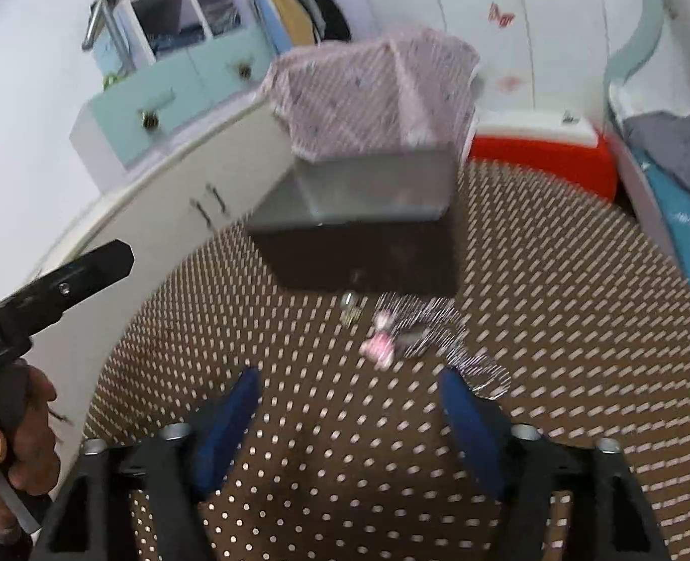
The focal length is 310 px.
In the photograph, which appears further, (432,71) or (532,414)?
(432,71)

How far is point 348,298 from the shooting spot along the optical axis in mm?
222

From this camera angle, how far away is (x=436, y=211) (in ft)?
0.508

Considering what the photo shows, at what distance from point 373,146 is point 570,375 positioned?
0.947 m

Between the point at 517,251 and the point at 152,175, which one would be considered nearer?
the point at 517,251

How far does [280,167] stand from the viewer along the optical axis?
1.025 metres

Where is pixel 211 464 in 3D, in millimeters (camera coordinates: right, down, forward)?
(-35, 48, 66)

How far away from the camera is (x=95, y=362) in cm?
56.3

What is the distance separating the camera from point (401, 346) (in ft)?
0.595

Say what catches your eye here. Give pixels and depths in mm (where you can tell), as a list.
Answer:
- box (365, 236): 180 mm
- small ring (350, 304)
- silvery chain (475, 371)
- pink charm (379, 348): 183 mm

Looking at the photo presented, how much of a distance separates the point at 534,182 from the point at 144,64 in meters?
1.019

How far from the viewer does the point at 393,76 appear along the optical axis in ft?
2.435

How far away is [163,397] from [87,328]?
0.575 m

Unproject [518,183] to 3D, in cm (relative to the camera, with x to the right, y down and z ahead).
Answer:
(16.7, -9.5, 25.7)

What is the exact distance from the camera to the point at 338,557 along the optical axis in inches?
4.13

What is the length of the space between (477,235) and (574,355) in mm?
122

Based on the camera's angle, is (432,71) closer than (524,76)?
Yes

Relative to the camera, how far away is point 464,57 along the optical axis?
0.974 meters
